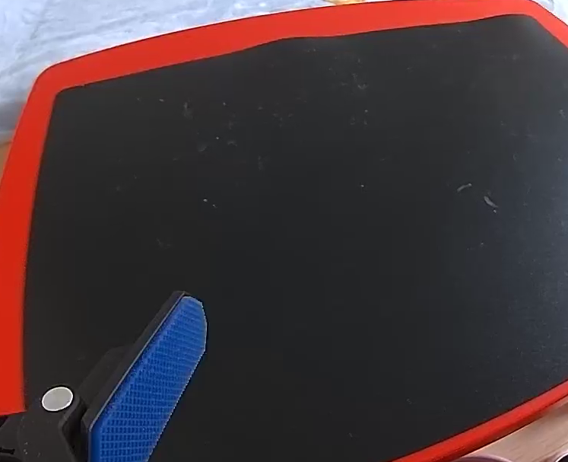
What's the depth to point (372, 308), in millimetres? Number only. 313
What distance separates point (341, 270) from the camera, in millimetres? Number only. 334
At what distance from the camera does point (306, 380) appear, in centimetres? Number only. 28.8
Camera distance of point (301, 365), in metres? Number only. 0.295
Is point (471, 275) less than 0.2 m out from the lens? no
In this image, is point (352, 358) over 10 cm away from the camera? yes
